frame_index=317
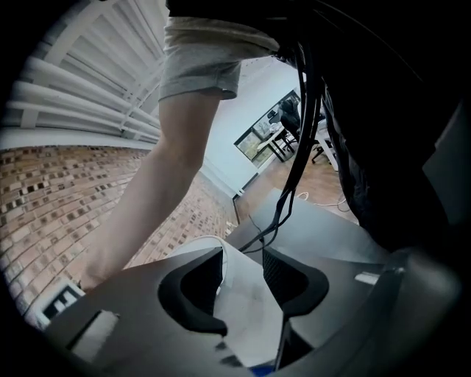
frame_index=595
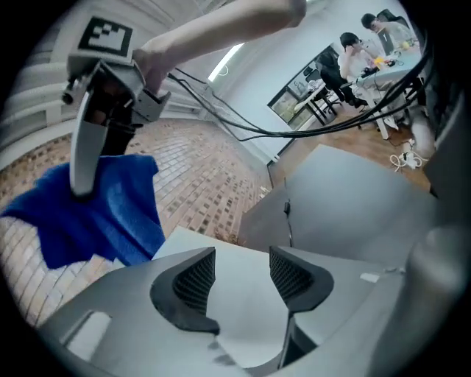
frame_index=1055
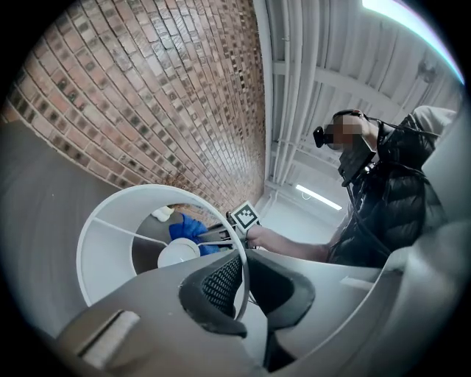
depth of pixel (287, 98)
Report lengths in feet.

around 3.8 feet

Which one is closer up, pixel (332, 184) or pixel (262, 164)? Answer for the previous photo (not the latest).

pixel (332, 184)

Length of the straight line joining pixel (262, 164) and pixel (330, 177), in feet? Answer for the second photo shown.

around 9.6 feet

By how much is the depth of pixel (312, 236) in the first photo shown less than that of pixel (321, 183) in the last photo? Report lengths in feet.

7.1 feet

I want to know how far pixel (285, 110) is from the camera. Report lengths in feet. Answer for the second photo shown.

around 8.9 feet

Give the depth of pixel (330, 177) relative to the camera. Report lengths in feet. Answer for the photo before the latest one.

around 1.3 feet

